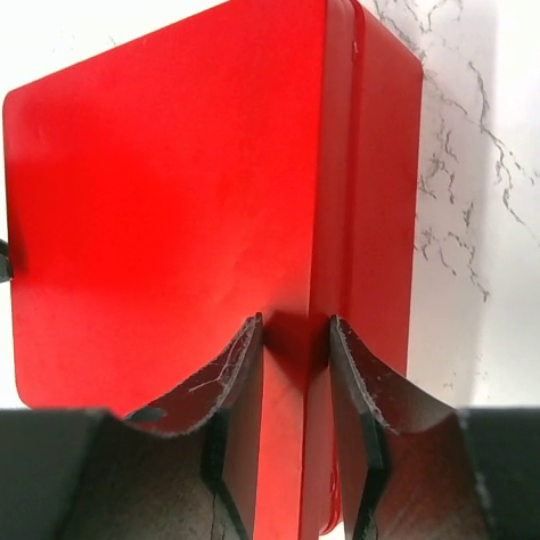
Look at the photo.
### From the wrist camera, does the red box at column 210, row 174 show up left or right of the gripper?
left

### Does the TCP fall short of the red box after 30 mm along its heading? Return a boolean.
true

